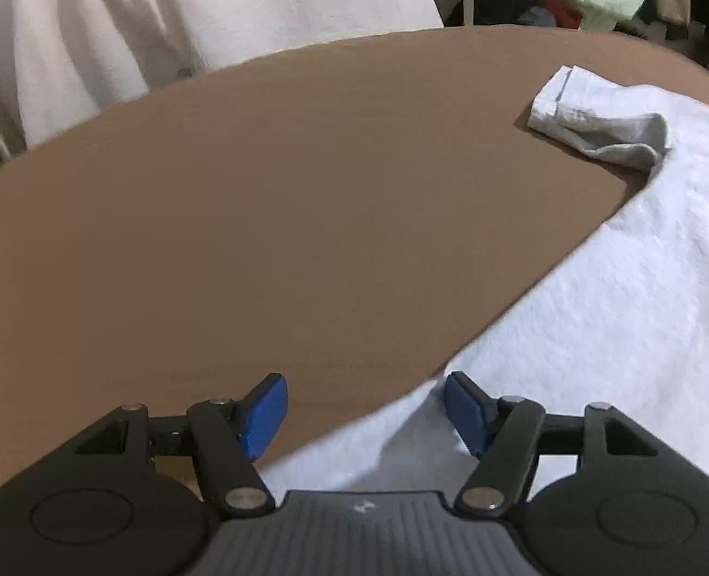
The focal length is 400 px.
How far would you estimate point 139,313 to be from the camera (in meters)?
0.233

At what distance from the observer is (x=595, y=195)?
271 mm

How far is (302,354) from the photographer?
206mm

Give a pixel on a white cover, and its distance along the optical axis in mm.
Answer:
(195, 24), 546 mm

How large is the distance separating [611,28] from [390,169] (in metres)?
1.058

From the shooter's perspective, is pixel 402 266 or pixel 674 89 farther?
pixel 674 89

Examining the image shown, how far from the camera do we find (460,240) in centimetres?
24.8

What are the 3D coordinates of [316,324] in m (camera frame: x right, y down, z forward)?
(-0.021, 0.020, 0.218)

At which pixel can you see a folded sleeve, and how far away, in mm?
(600, 121), 292 mm

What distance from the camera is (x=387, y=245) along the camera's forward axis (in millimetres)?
250

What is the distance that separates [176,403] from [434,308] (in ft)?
0.484

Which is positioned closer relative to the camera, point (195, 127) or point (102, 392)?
point (102, 392)

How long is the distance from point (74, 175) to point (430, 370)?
0.426 meters

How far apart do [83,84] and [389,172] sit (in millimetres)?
755

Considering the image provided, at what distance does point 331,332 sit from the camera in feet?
0.703

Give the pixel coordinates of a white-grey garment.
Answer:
(654, 289)

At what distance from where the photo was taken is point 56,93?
23.63 inches

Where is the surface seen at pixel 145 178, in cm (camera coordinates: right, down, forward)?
(-19.5, -10.4, 33.3)

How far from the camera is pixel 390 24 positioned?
2.216ft
